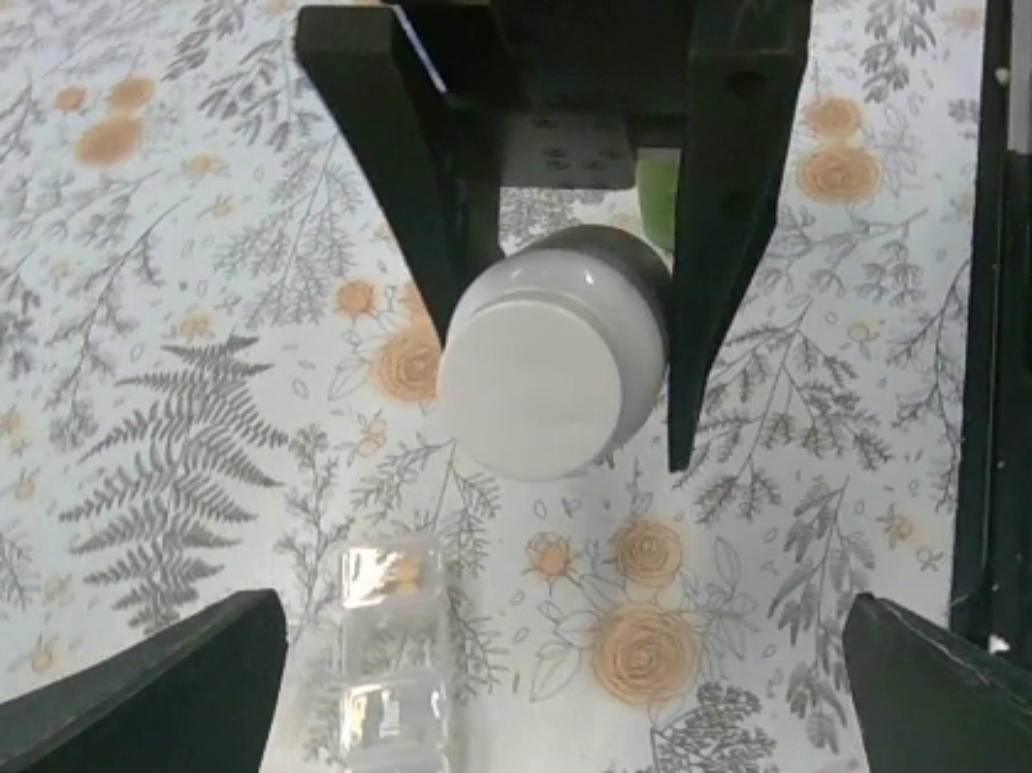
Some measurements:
### how far away is the white cap @ (552, 363) from the camera in this shot
[cm]
19.3 centimeters

### Tell me if the white cap @ (552, 363) would slide into a 12 centimeters opening without touching the sides. Return a boolean.
true

